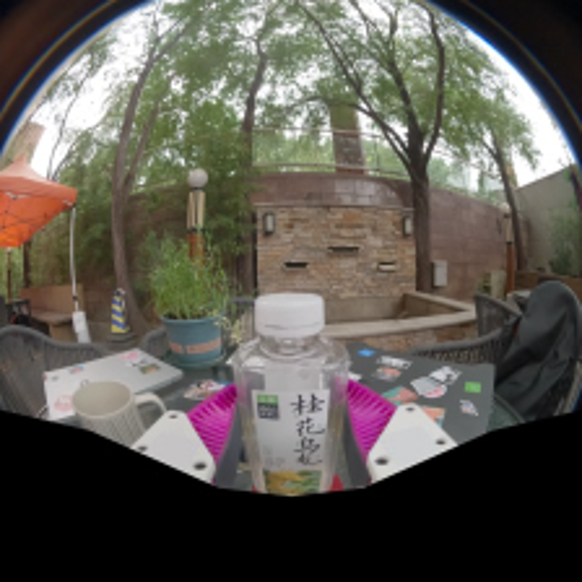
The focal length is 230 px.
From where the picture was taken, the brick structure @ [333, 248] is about 10.9 ft away.
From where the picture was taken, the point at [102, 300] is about 9.8 ft away.
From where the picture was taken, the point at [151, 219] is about 9.4 ft away.
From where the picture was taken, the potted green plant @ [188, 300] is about 1.3 ft away.
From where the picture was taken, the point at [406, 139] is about 9.7 ft away.
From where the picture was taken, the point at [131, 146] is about 7.2 ft away.
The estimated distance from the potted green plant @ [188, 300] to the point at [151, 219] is 10.9 ft.
